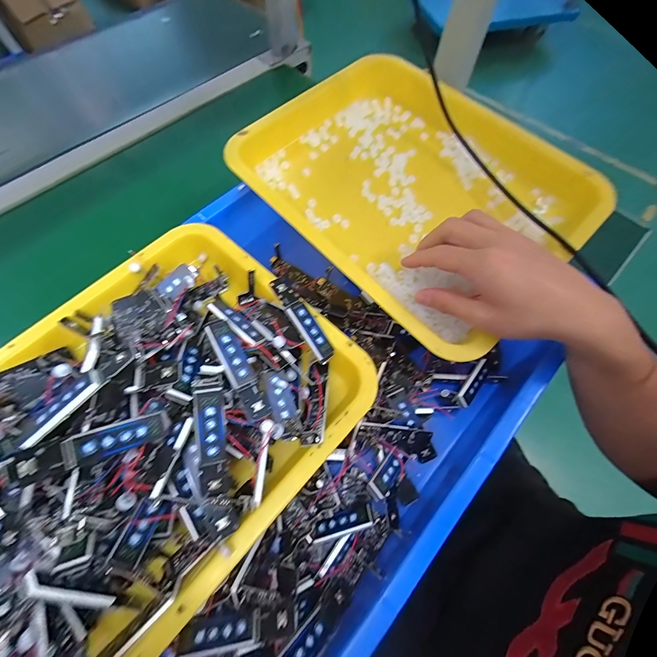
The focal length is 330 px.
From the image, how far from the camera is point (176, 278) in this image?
0.943 ft

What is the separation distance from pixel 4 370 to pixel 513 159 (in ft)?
1.843

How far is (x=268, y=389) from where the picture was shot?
249 mm

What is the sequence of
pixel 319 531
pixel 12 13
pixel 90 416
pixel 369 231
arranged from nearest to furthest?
1. pixel 90 416
2. pixel 319 531
3. pixel 369 231
4. pixel 12 13

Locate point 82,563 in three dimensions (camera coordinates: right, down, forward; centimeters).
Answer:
(-14.1, 13.5, 18.7)

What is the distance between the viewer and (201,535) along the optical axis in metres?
0.216

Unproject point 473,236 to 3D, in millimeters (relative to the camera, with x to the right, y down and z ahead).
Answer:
(114, -72, 257)

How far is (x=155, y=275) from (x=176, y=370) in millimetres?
130

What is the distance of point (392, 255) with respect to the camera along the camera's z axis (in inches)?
13.17

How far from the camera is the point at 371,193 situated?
35.1 cm

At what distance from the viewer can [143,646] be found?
20.3cm

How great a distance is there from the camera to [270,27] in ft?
1.903

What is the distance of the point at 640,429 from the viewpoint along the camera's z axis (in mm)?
282

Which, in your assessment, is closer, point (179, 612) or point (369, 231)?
point (179, 612)

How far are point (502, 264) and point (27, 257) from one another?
71.0 cm

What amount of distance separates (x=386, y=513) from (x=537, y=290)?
21.9 cm

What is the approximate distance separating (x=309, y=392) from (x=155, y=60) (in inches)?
33.73

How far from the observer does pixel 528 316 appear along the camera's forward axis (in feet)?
0.773

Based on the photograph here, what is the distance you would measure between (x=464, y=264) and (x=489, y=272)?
0.84 inches

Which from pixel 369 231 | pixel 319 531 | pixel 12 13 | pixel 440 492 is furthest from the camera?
pixel 12 13

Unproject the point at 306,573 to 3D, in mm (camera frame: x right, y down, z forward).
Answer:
(-16, 183, 245)

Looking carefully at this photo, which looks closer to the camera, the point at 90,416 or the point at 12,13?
the point at 90,416

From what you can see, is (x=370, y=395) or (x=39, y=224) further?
(x=39, y=224)
